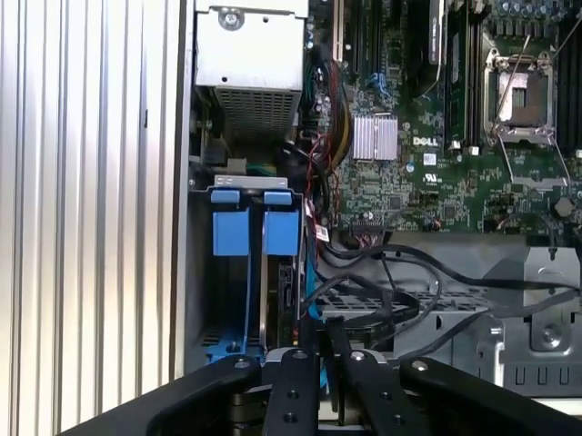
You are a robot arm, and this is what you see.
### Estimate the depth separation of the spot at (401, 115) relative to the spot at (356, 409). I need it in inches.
About 10.8in further away.

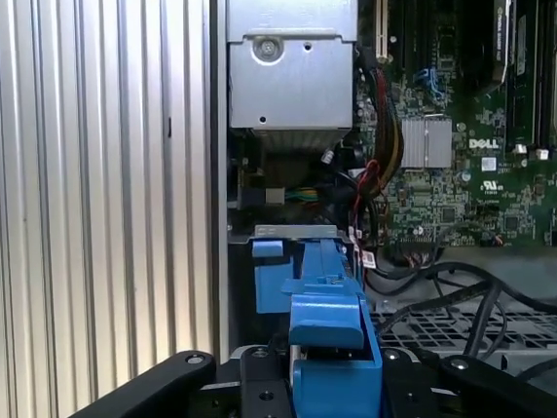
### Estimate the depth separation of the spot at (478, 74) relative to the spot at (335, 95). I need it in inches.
About 3.6in further away.

